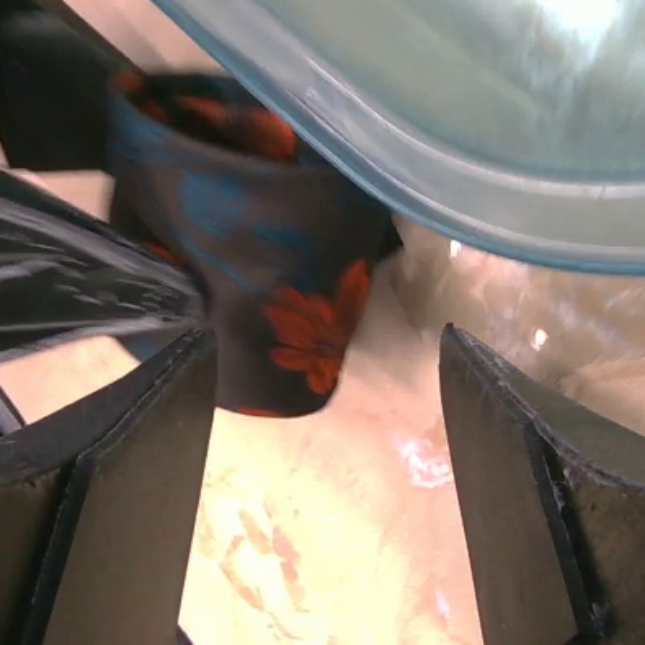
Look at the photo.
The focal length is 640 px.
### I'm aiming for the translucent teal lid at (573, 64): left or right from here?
Right for the translucent teal lid at (573, 64).

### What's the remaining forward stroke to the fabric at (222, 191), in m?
About 0.027 meters, forward only.

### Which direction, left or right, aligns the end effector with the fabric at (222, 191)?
Left, judging by the image.

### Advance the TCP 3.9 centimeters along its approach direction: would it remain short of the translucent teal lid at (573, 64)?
yes

